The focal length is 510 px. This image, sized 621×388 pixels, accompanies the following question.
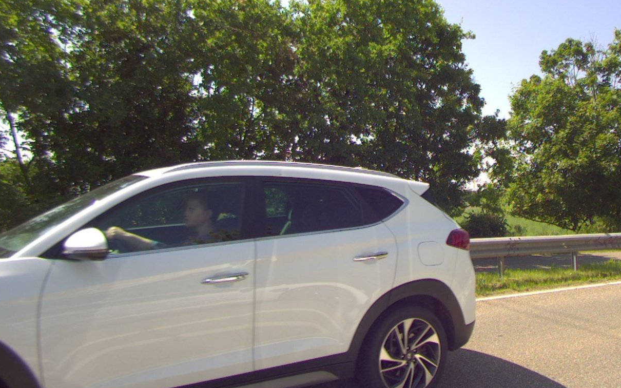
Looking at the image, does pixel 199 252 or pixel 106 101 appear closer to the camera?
pixel 199 252

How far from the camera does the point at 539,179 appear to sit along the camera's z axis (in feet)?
69.1

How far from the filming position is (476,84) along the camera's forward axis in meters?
14.5

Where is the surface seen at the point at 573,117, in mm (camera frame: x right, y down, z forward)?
(10430, -2932, 18986)

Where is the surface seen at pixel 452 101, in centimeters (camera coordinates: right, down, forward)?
(401, -249, 1385)

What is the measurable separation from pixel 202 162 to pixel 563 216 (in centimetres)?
1655

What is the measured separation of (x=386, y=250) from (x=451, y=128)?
1086 cm

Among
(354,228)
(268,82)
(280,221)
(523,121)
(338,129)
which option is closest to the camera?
(280,221)

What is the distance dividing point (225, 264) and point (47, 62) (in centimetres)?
1108

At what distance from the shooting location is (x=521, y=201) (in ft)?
68.8

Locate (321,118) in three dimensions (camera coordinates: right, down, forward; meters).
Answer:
(0.28, -1.68, 11.69)

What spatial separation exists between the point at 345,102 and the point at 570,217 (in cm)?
1355

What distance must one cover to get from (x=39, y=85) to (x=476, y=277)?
9.62 m

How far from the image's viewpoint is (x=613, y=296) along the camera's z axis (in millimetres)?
7024

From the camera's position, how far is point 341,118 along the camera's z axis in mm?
12783

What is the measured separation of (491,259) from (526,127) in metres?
18.8

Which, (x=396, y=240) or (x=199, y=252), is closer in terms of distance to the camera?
(x=199, y=252)

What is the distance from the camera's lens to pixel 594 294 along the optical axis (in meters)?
7.16

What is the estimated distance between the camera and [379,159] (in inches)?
529

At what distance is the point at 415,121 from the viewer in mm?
13489

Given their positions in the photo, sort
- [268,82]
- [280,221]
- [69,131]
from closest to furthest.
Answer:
[280,221] < [69,131] < [268,82]

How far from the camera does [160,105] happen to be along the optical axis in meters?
12.0

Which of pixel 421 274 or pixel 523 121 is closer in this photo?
pixel 421 274
